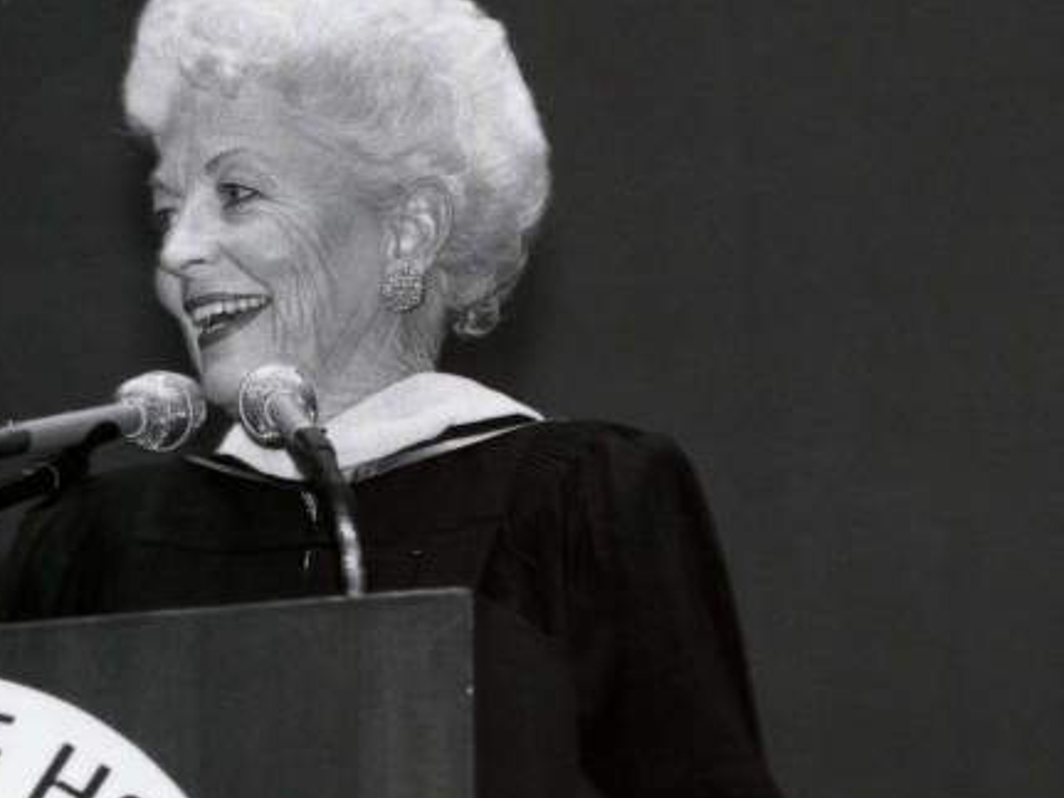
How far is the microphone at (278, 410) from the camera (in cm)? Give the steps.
Edge pixels: (236, 408), (320, 409)
Physical size parallel to the image plane ~ 5.3 cm
Size in pixels = sqrt((320 - 236)**2 + (409 - 408)**2) = 84 px
Focal length ~ 6530 px
Depth = focal length * physical size / size in pixels = 6530 * 5.3 / 84 = 412.0 cm
